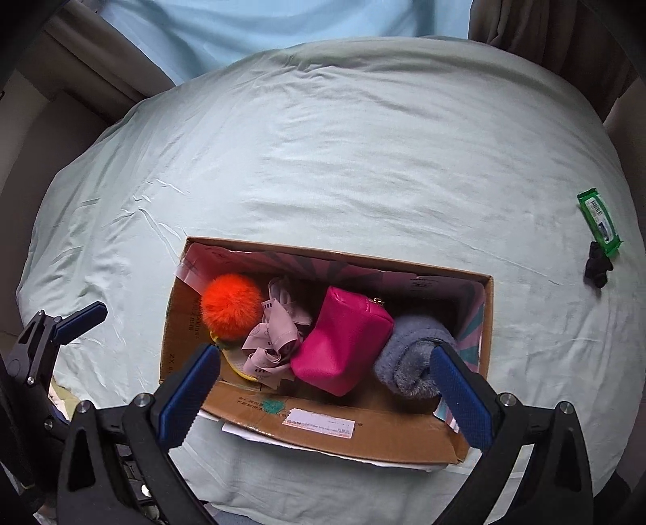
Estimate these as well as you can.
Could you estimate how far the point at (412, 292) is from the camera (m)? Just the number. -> 0.239
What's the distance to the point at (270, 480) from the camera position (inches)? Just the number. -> 10.1
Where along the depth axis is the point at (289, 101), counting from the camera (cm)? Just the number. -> 40.5
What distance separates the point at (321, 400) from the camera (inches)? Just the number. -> 10.5
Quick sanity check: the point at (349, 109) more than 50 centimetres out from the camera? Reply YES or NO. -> NO
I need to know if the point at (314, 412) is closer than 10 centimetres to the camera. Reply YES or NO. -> NO
